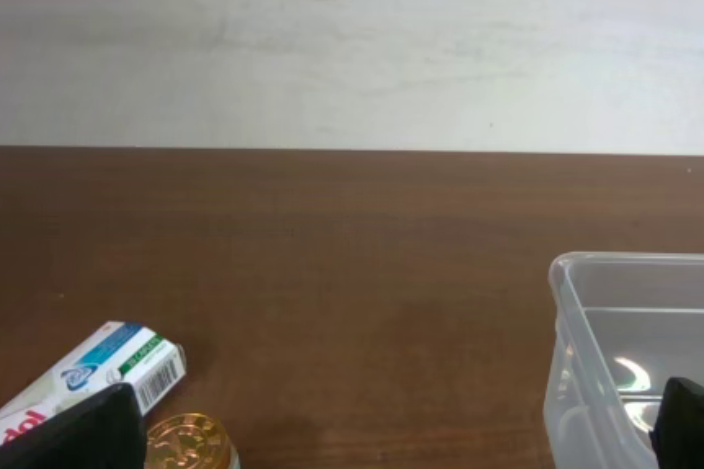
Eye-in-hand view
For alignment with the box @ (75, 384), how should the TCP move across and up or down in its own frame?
left: 169 millimeters, down: 121 millimeters
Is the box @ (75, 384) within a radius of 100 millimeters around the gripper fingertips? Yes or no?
no
